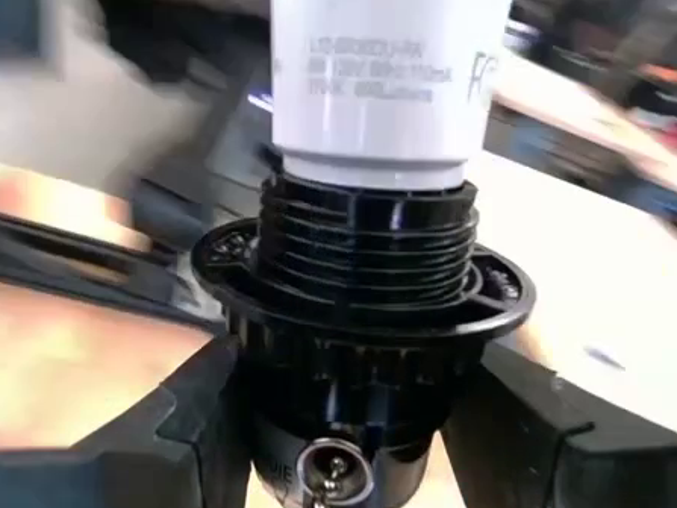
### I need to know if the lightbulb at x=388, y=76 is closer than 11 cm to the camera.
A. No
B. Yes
B

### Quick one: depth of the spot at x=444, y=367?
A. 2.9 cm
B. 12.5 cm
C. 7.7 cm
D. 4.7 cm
C

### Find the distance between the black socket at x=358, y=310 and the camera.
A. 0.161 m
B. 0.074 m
B

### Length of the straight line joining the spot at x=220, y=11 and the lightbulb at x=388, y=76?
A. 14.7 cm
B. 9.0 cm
A

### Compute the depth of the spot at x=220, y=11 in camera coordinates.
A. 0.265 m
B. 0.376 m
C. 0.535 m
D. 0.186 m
D

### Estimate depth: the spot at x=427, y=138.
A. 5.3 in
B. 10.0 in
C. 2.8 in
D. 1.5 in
C

